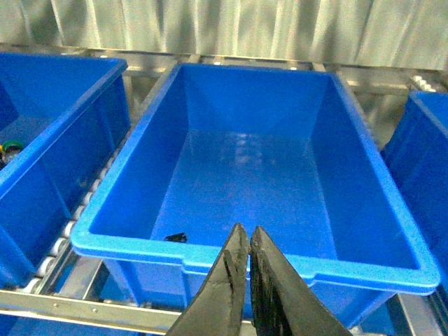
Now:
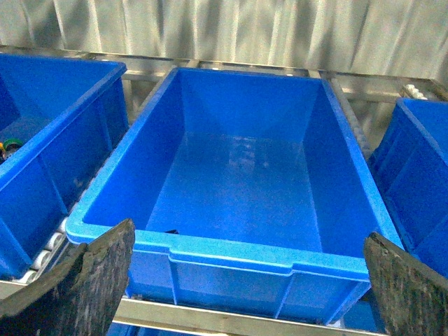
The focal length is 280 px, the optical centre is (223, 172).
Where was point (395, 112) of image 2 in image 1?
[408, 106]
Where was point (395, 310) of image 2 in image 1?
on the gripper
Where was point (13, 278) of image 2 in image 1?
[17, 288]
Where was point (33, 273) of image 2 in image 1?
[37, 281]
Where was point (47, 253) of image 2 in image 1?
[51, 259]
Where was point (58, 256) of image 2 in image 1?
[62, 263]
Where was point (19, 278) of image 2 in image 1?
[23, 287]
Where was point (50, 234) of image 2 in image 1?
[54, 239]
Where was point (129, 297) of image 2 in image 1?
[138, 305]
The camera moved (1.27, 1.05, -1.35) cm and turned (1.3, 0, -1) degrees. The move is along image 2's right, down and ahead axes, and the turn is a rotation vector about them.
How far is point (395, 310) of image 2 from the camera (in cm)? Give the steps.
Match in image 1: it moves with the camera, so can't triangulate
Estimated depth ≈ 8.6 cm
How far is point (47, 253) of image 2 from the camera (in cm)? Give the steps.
Match in image 1: (51, 259)
Lens distortion: small
Without the rotation = (51, 259) rotated by (-1.3, 0, 1) degrees = (48, 263)
Shift in y = 263 − 253 = 10 px
Pixels from centre = 263 − 172 = 91 px
Depth = (focal length × move down − pixels from centre × move ahead) ÷ shift = (280 × 1.05 − 91 × (-1.35)) ÷ 10 = (294 − (-122.85)) ÷ 10 = 416.85 ÷ 10 = 41.7 cm
